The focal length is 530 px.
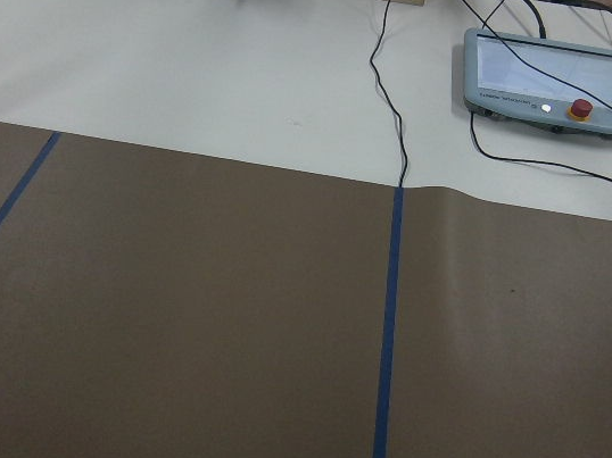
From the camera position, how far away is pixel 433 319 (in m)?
0.491

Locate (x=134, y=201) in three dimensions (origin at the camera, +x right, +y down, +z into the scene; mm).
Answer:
(-179, -29, 559)

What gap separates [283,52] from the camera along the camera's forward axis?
2.994ft

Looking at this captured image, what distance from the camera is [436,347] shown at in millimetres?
474

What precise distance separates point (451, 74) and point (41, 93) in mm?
658

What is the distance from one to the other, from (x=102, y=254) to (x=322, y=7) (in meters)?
0.704

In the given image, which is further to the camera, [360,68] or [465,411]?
[360,68]

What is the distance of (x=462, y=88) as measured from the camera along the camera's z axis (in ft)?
2.894

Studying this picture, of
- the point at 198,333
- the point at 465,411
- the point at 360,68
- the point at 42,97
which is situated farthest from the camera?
the point at 360,68

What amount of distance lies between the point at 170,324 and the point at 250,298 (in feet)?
0.247

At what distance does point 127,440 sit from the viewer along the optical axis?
16.29 inches

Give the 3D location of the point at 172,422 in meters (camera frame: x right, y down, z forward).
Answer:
(-0.106, 0.154, 0.424)

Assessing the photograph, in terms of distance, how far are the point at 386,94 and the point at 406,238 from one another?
15.25 inches

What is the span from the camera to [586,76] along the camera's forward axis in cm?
87.0

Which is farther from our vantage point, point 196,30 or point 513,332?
point 196,30

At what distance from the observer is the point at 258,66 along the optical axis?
0.885 metres

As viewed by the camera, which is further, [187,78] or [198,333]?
[187,78]

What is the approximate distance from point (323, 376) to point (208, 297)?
130 mm

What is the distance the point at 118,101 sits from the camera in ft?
2.653

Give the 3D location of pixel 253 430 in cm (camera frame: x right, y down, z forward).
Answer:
(-4.2, 16.0, 42.3)

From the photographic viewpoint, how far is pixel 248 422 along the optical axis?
426 millimetres

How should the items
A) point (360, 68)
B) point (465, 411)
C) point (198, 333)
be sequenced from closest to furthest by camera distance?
point (465, 411), point (198, 333), point (360, 68)

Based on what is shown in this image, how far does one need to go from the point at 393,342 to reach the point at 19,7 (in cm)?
90.0
